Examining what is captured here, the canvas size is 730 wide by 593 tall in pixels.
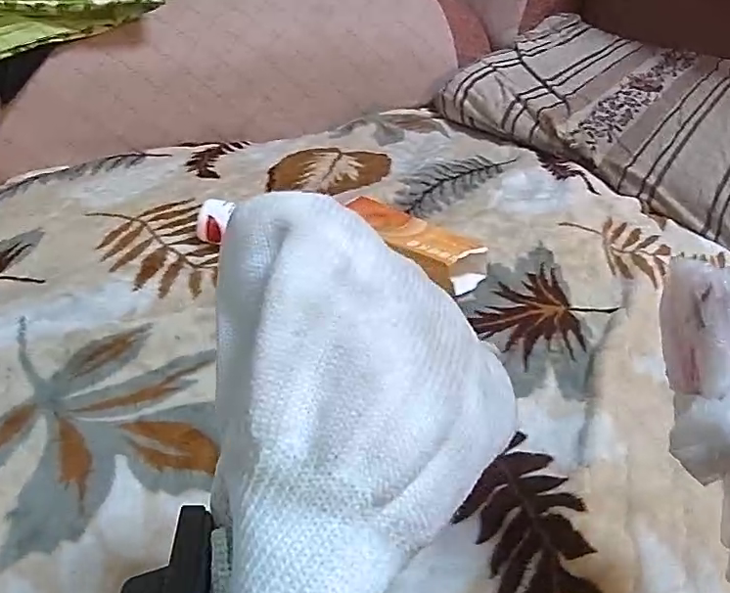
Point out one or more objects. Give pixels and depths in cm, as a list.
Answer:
- white sock (345, 402): 8.3 cm

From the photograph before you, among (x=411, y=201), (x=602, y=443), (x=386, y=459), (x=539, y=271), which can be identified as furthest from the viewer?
(x=411, y=201)

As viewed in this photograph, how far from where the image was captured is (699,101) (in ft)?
2.014

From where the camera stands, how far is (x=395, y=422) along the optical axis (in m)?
0.082

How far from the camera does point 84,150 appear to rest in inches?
21.41

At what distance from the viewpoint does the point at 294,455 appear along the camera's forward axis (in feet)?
0.259

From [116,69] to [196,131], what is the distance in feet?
0.352

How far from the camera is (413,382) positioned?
0.286ft

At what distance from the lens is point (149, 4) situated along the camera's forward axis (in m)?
0.521

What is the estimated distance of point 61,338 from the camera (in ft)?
0.908

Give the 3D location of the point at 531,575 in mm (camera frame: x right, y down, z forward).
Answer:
(64, 96, 193)

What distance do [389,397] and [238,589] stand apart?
34mm

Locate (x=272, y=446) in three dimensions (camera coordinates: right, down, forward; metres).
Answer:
(-0.012, 0.020, 0.079)

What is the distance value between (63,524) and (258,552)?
6.15 inches

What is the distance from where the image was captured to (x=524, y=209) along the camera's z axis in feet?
1.565

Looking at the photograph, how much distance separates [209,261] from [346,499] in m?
0.314

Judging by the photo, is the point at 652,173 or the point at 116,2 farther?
the point at 652,173

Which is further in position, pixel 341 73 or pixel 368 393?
pixel 341 73
